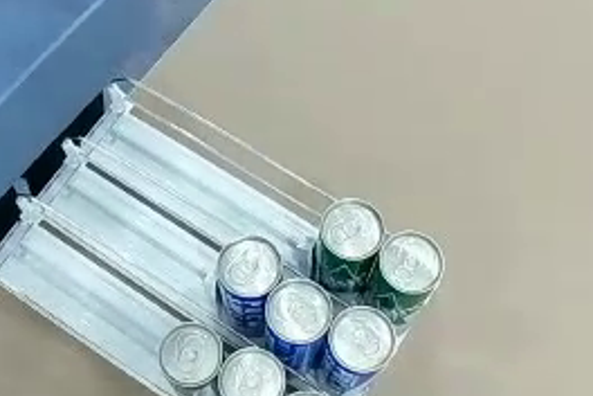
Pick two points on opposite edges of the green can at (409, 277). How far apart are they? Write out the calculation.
Actual size ~ 5.3 cm
Edges: (380, 252), (431, 297)
Apparent size = sqrt((431 - 380)**2 + (297 - 252)**2) = 68 px
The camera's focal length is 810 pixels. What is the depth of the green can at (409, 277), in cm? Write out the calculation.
Distance from the camera = focal length * actual size / apparent size = 810 * 5.3 / 68 = 63.1 cm
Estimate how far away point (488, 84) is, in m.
0.808
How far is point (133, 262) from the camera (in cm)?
77.8
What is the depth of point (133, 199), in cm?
79.4
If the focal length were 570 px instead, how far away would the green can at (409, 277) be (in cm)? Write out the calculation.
Distance from the camera = focal length * actual size / apparent size = 570 * 5.3 / 68 = 44.4 cm
